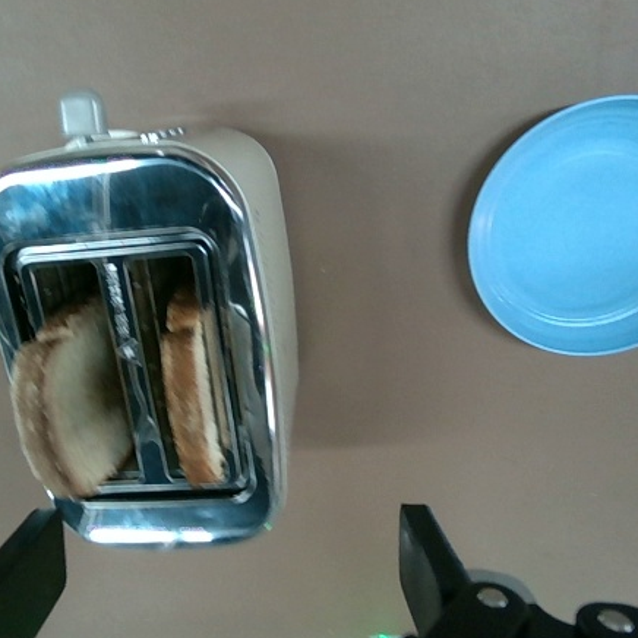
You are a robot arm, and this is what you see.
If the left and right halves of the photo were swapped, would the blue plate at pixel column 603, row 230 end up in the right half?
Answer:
no
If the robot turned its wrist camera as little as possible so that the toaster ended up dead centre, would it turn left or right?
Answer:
left
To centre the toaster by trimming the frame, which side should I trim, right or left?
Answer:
right
